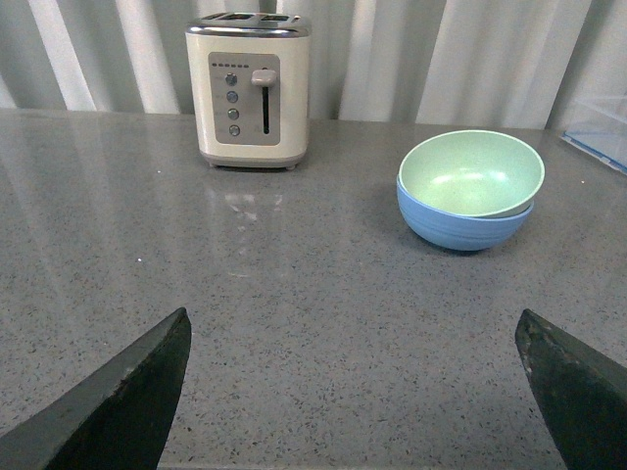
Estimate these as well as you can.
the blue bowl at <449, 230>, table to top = 2.0 in
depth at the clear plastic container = 26.5 in
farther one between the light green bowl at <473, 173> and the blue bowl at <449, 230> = the light green bowl
